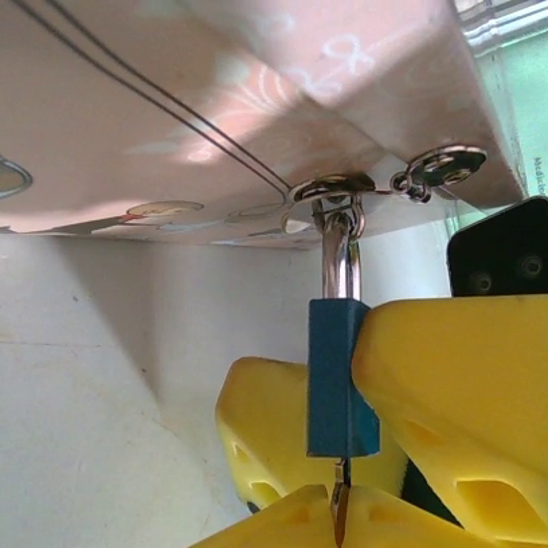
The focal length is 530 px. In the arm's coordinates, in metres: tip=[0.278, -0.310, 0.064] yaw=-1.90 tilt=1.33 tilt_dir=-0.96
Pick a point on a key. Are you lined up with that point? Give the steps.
Key: pixel (340, 501)
Where the gripper would land if lowered straight down: (342, 518)
Gap right in the picture ≈ -0.010 m
Gap up in the picture ≈ 0.001 m
Picture right, in the arm's axes = (cos(yaw), sin(yaw)) = (cos(-1.90), sin(-1.90)) = (-0.323, -0.946)
Picture up, in the arm's axes = (-sin(yaw), cos(yaw)) = (0.946, -0.323)
Move = gap right · picture right + gap up · picture up = -0.010 · (-0.323, -0.946) + 0.001 · (0.946, -0.323) = (0.004, 0.009) m
Target = tip + move = (0.278, -0.310) + (0.004, 0.009) = (0.282, -0.301) m
Length of the move = √(0.004² + 0.009²) = 0.010 m
Lined up (within 0.02 m)? 0.010 < 0.02, so yes
